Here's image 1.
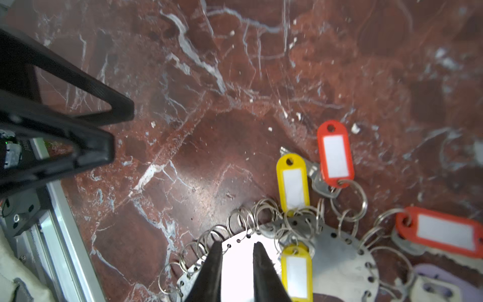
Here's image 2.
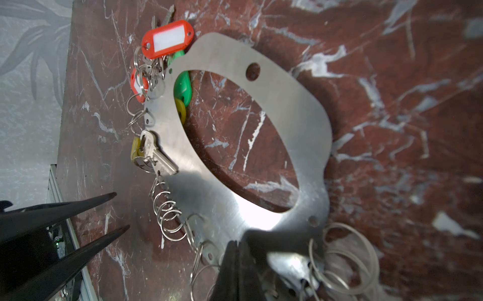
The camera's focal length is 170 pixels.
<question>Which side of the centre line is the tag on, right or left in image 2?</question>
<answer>left</answer>
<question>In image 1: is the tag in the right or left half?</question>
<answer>right</answer>
